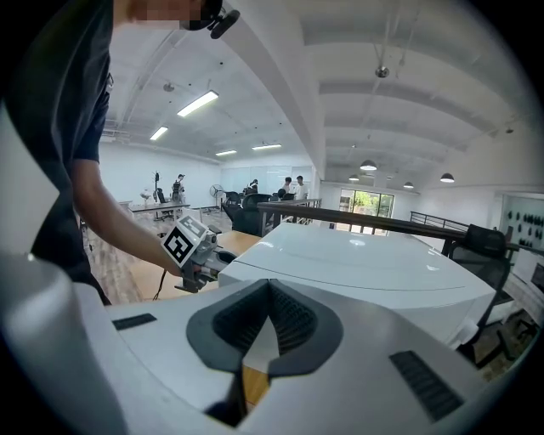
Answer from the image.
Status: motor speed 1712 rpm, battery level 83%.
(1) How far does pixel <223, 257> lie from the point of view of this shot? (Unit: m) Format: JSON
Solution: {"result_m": 0.29}
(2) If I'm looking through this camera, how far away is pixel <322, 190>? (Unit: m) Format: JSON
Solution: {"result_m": 6.00}
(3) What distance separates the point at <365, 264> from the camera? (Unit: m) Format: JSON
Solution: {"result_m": 0.17}
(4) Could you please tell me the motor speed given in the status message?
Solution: The motor speed is 1712 rpm.
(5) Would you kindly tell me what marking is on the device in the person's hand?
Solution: It has a square black-and-white marker pattern on it.
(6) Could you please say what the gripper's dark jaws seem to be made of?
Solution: Black rubber or soft plastic.
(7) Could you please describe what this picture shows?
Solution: A gripper's dark jaws are in front of a large glossy white surface in a bright, open workspace, with a person in a dark shirt holding a device on the left and other people in the background.
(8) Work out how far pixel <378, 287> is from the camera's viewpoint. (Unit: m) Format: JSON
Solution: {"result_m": 0.11}
